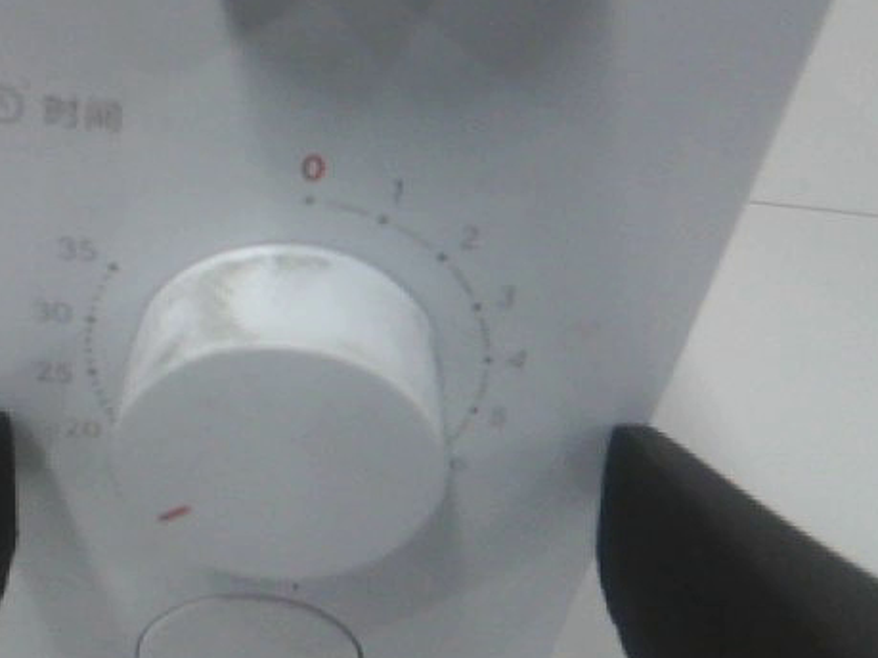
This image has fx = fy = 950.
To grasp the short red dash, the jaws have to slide left.
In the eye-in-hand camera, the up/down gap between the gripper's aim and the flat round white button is 1.5 inches down.
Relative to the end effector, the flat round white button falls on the left.
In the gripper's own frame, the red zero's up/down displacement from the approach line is 1.7 inches up.
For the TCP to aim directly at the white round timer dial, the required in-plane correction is 0.2 inches to the left and 0.7 inches up.
